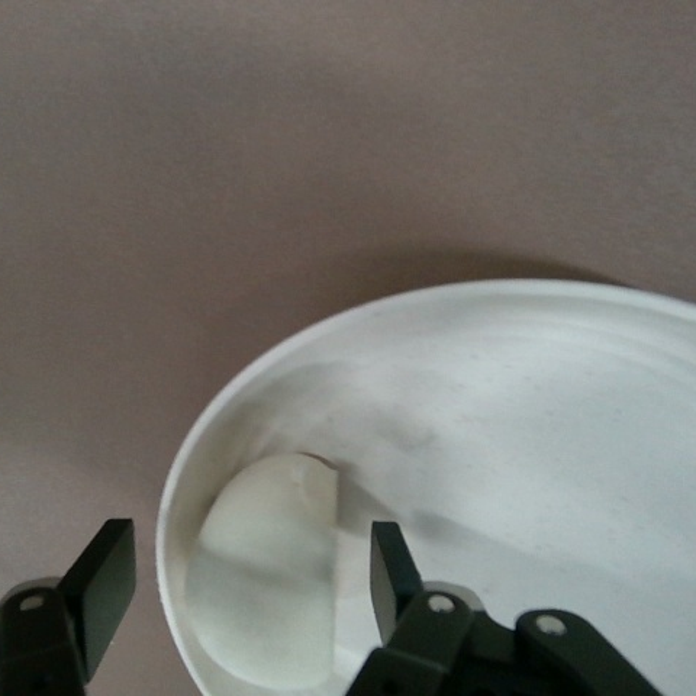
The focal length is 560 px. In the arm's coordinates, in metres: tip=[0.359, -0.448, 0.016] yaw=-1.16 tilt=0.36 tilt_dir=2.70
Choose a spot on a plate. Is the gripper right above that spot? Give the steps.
Plate: at (547, 428)
Going straight down, the gripper lands at: (250, 566)
Gap right in the image: about 0.078 m
Gap up in the image: about 0.044 m
Image right, in the arm's axes = (cos(yaw), sin(yaw)) = (cos(-1.16), sin(-1.16)) = (0.399, -0.917)
Image up, in the arm's axes = (-sin(yaw), cos(yaw)) = (0.917, 0.399)
Move = gap right * image right + gap up * image up = 0.078 * (0.399, -0.917) + 0.044 * (0.917, 0.399) = (0.071, -0.054) m
Goal = tip + move = (0.359, -0.448) + (0.071, -0.054) = (0.430, -0.502) m
Distance to move = sqrt(0.071^2 + (-0.054)^2) = 0.089 m
Lined up (within 0.02 m)? 0.089 >= 0.02, so no
